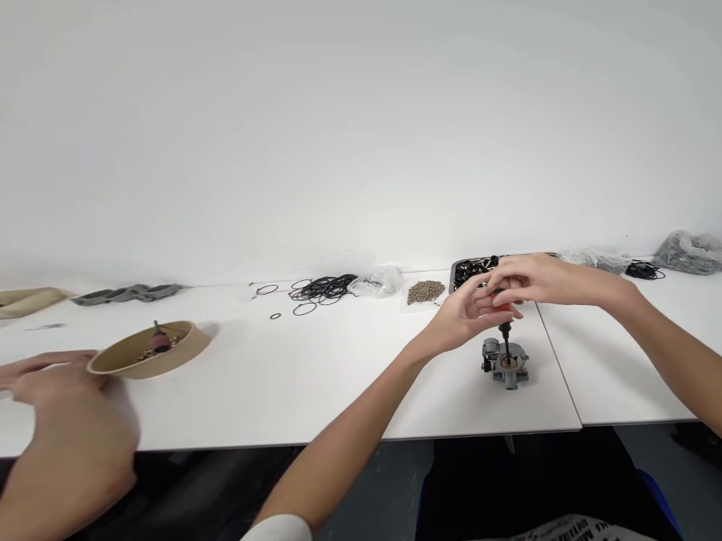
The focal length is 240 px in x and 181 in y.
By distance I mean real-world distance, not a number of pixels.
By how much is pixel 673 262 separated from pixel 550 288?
0.607m

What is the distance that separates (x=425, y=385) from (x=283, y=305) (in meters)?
0.514

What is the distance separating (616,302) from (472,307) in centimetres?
16.1

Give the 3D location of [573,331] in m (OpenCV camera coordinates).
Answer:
(0.379, 0.160, 0.343)

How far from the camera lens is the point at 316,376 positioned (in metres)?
0.630

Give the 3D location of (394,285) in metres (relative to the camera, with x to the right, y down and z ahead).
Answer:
(0.081, 0.056, 0.680)

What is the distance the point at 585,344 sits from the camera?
311mm

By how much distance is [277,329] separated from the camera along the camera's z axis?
0.732 metres

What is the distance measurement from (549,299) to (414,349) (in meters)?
0.161

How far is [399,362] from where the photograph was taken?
0.897 feet

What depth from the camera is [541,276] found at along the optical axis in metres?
0.181

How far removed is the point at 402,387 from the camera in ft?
0.910

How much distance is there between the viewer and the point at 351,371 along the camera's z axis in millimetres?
596

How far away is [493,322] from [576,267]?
117 millimetres

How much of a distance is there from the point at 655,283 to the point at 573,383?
0.427 metres

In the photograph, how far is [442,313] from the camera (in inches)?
10.15

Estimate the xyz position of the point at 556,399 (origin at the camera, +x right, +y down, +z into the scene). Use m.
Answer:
(0.268, 0.260, 0.274)

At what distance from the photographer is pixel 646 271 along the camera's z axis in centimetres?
36.7
